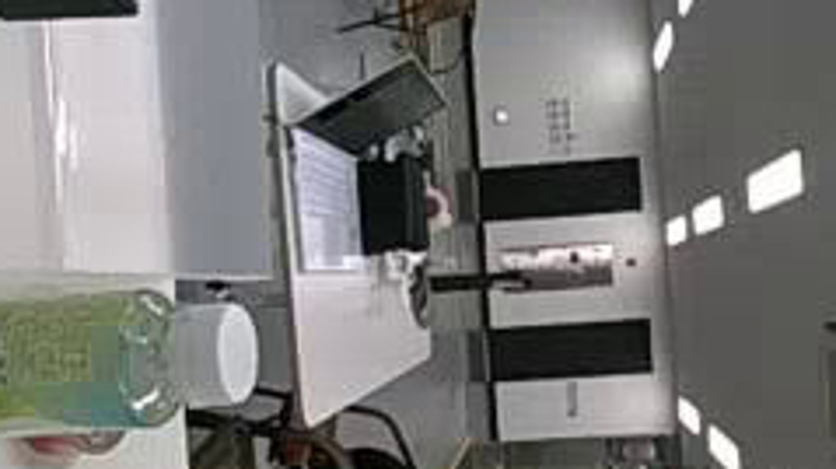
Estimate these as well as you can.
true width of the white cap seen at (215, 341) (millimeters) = 35
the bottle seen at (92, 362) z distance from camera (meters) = 0.270
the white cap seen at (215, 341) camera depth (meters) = 0.278
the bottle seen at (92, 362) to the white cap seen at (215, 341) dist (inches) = 1.7
